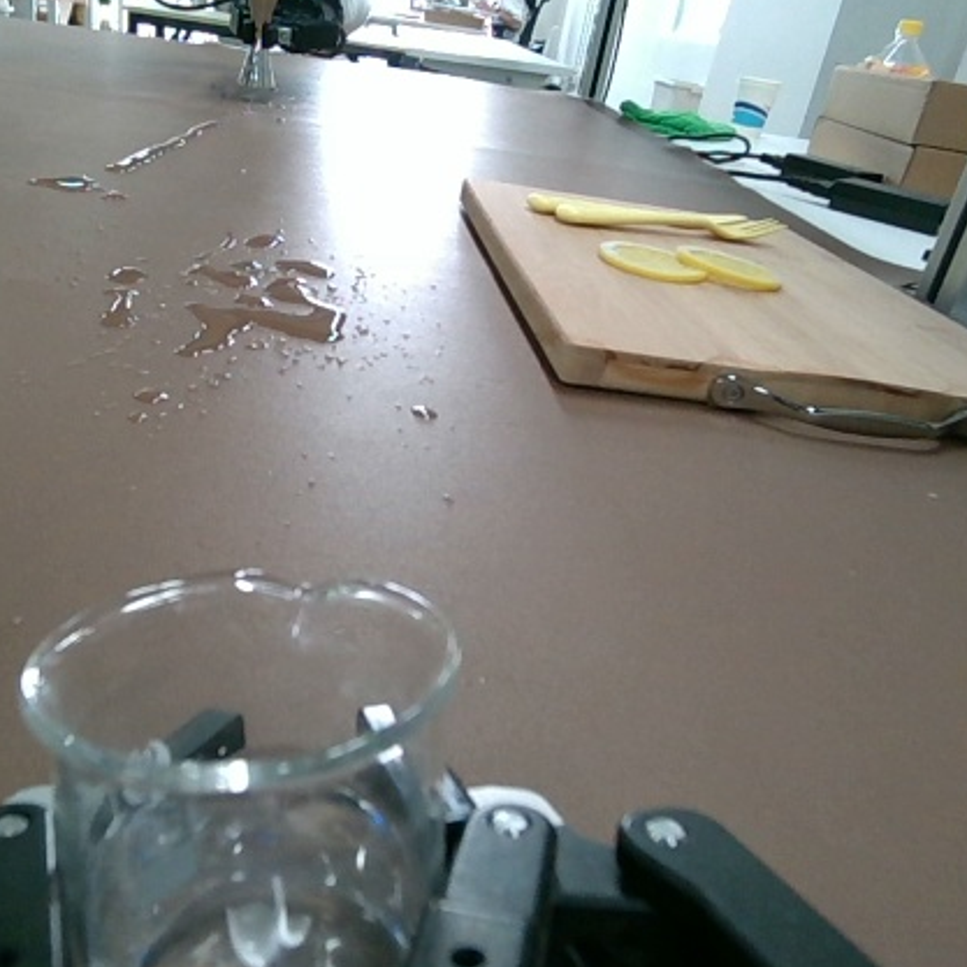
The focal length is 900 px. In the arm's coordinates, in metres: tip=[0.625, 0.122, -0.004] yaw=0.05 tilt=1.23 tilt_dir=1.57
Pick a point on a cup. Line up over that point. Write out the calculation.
Cup: pixel (279, 845)
Going straight down, the gripper lands at: (310, 745)
Offset right in the image ≈ -0.004 m
Offset up in the image ≈ -0.044 m
Image right, in the arm's axes = (cos(yaw), sin(yaw)) = (cos(0.05), sin(0.05)) = (0.999, 0.050)
Image up, in the arm's axes = (-sin(yaw), cos(yaw)) = (-0.050, 0.999)
Move = offset right × image right + offset up × image up = -0.004 × (0.999, 0.050) + (-0.044) × (-0.050, 0.999) = (-0.002, -0.044) m
Goal = tip + move = (0.625, 0.122) + (-0.002, -0.044) = (0.623, 0.078) m
Distance to move = √((-0.002)² + (-0.044)²) = 0.044 m
Lined up before the move (within 0.02 m)? 0.044 ≥ 0.02, so no
